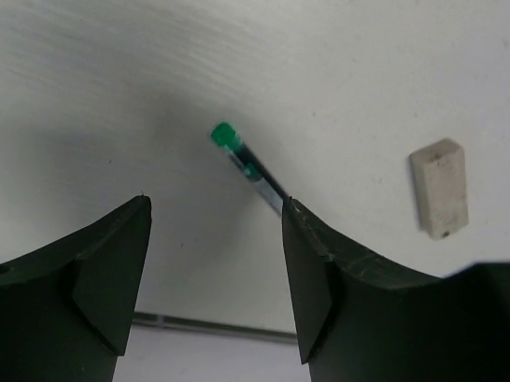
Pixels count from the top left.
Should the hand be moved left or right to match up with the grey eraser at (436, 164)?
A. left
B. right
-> B. right
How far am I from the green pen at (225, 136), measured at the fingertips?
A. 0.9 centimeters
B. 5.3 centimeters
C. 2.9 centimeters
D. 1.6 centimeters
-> C. 2.9 centimeters
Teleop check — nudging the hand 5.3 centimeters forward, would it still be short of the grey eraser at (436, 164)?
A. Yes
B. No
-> B. No
